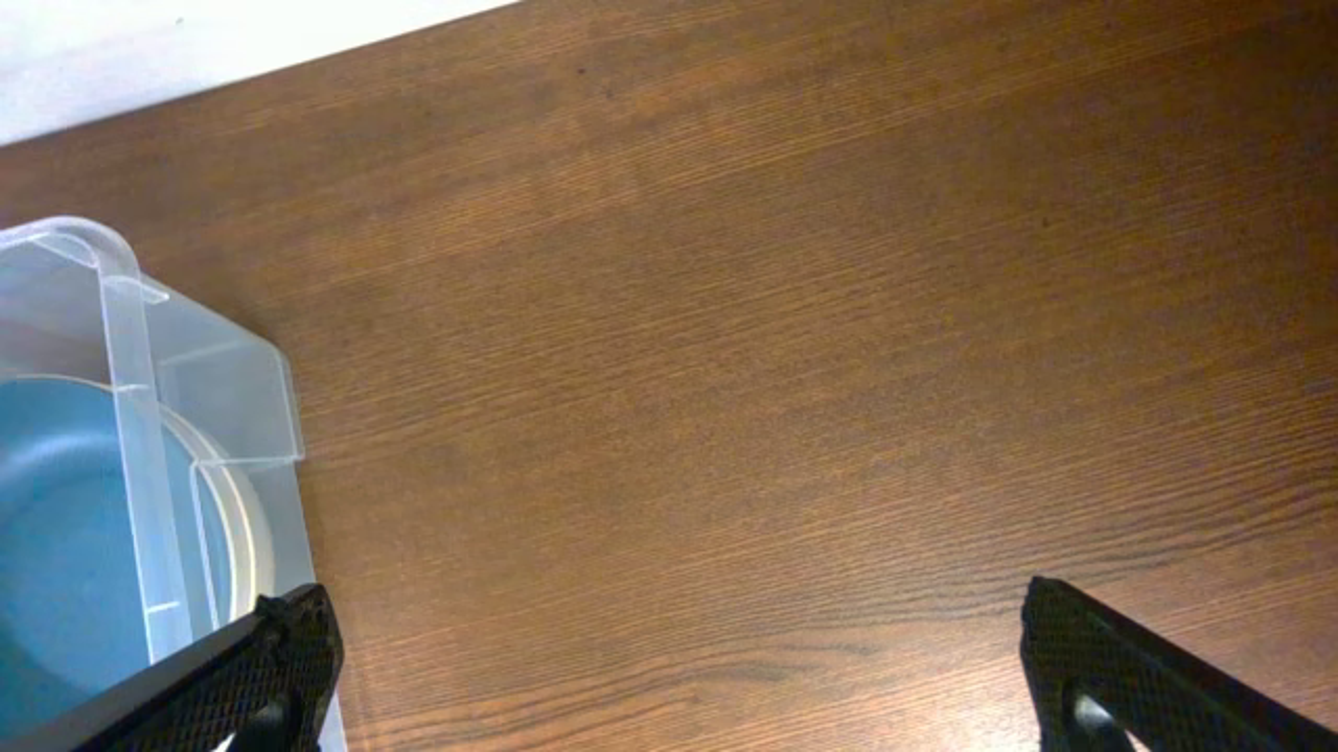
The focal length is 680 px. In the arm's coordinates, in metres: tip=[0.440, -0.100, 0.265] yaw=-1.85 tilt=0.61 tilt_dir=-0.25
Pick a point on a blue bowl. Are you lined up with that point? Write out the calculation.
Blue bowl: pixel (72, 608)
Going straight down, the gripper lands at: (676, 530)
Gap right in the picture ≈ -0.303 m
Gap up in the picture ≈ -0.039 m
Picture right, in the arm's axes = (cos(yaw), sin(yaw)) = (cos(-1.85), sin(-1.85)) = (-0.276, -0.961)
Picture up, in the arm's axes = (-sin(yaw), cos(yaw)) = (0.961, -0.276)
Move = gap right × picture right + gap up × picture up = -0.303 × (-0.276, -0.961) + (-0.039) × (0.961, -0.276) = (0.046, 0.302) m
New position = tip + move = (0.440, -0.100) + (0.046, 0.302) = (0.486, 0.202) m
Distance to move = √(0.046² + 0.302²) = 0.305 m
Lined up (within 0.02 m)? 0.305 ≥ 0.02, so no
